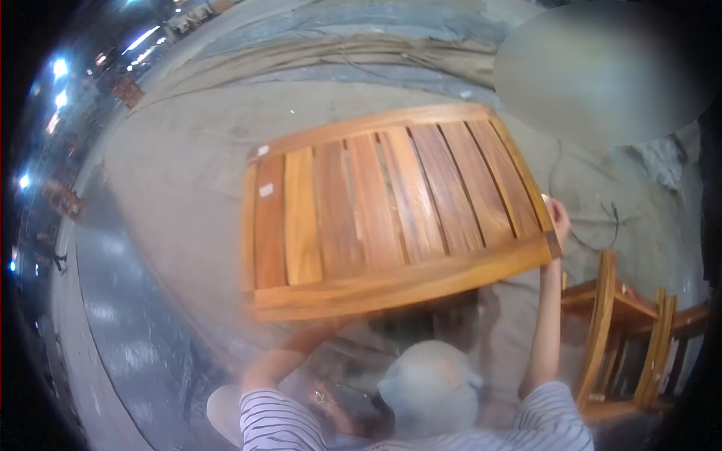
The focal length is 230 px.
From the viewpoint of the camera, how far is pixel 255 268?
0.292 meters

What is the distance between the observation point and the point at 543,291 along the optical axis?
1.028 feet

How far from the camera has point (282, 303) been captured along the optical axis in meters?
0.272

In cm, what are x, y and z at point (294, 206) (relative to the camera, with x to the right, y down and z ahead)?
(-10.2, -2.9, 31.6)

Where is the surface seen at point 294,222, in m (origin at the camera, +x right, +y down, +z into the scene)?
(-0.099, -0.006, 0.308)

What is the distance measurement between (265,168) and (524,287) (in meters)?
0.776

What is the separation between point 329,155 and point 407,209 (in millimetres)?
147

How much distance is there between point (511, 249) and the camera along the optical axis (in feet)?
0.857

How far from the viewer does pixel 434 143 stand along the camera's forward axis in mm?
328

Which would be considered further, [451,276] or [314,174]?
[314,174]

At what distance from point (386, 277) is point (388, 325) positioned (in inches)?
17.09

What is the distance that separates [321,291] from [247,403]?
20.5 cm

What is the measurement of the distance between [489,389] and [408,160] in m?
0.699

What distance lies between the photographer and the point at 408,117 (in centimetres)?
35.1

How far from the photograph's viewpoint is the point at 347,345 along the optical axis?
0.638 meters

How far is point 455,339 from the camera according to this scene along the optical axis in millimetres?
609

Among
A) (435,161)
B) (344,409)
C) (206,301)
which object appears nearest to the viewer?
(435,161)

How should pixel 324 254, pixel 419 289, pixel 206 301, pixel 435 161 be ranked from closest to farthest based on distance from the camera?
pixel 419 289 < pixel 324 254 < pixel 435 161 < pixel 206 301

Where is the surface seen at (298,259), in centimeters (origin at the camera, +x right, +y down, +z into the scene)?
(-8.8, 4.1, 29.0)

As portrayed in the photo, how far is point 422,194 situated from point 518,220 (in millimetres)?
143

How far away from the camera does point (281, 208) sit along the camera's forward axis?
318mm

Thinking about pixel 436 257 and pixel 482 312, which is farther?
pixel 482 312

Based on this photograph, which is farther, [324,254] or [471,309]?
[471,309]
